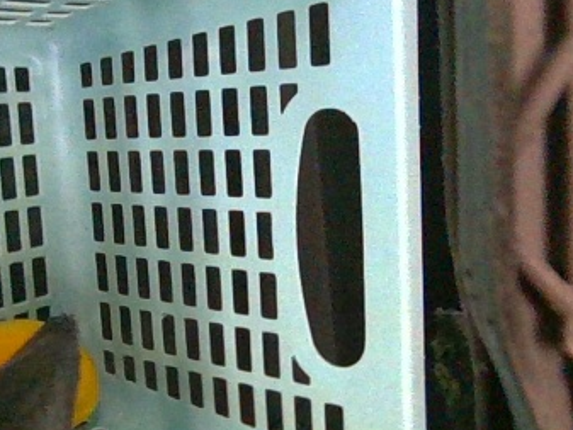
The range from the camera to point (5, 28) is 12.4in.
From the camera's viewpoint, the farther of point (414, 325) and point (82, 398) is point (82, 398).
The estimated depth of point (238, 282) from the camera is 12.1in.
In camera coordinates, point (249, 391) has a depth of 12.4in.
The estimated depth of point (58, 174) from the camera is 13.7in.
